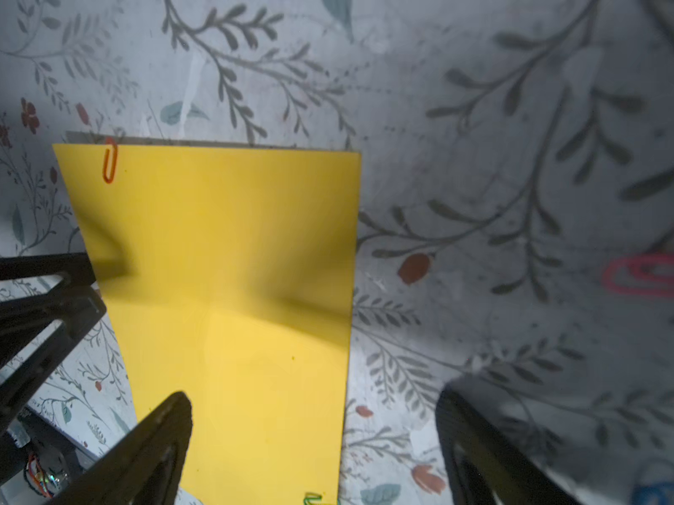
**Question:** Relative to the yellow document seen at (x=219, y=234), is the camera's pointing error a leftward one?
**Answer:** no

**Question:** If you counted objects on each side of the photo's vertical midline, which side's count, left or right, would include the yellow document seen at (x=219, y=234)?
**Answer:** left

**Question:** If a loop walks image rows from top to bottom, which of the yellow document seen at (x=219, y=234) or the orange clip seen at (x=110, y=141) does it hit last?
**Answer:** the yellow document

